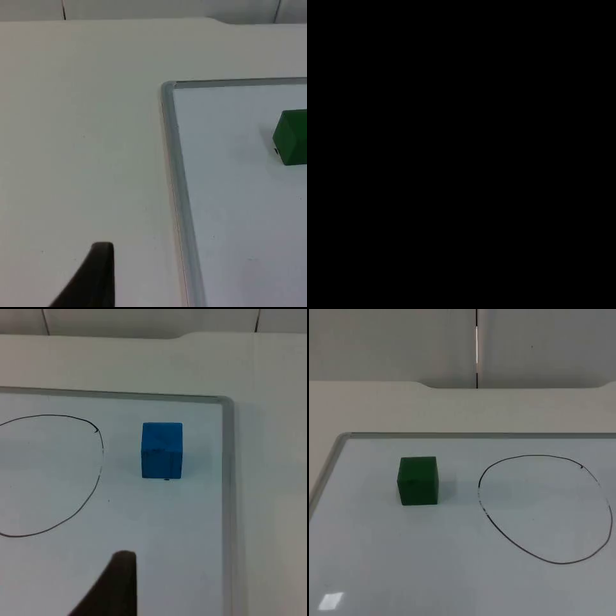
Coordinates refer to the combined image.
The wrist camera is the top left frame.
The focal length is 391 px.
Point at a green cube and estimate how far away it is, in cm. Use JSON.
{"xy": [302, 136], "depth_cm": 45.4}
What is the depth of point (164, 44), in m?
0.676
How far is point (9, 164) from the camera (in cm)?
49.5
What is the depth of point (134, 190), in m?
0.470
